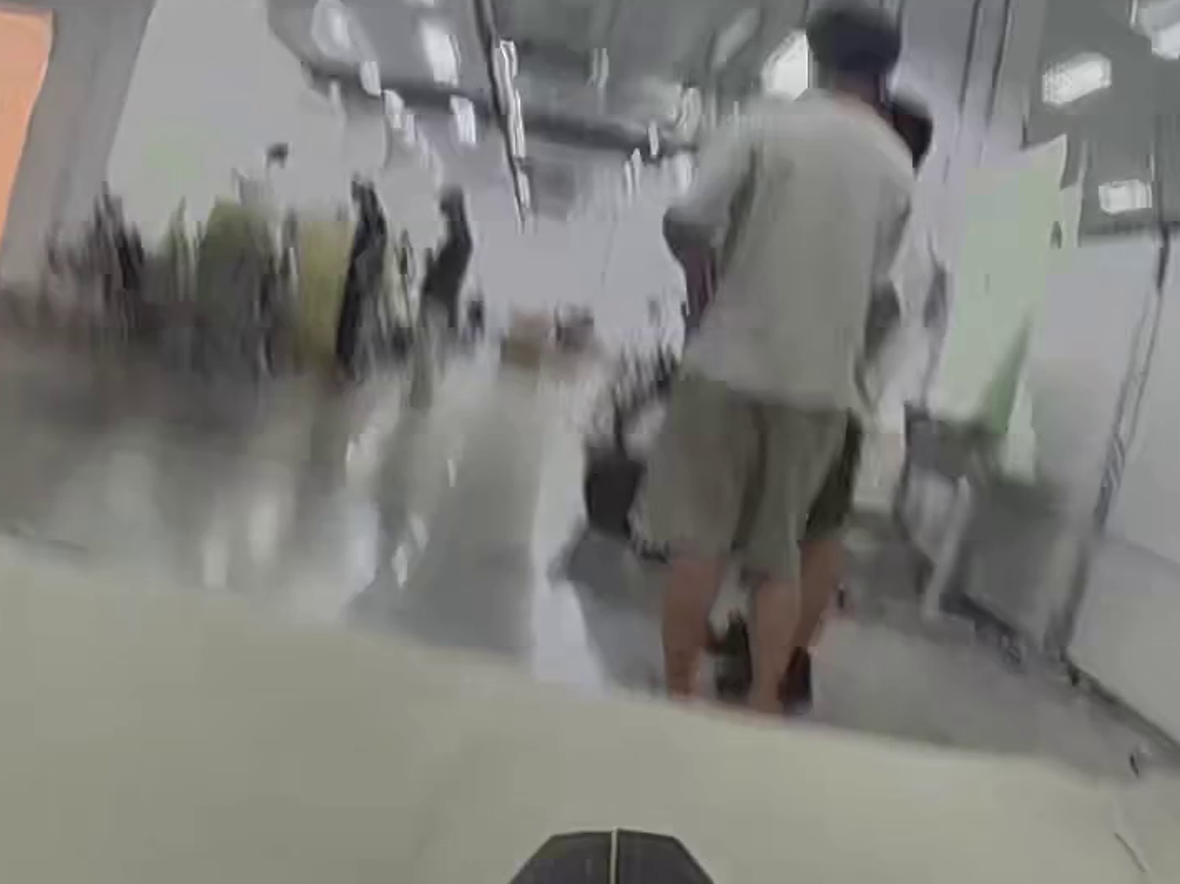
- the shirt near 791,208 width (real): 0.5 m
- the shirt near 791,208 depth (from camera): 1.9 m
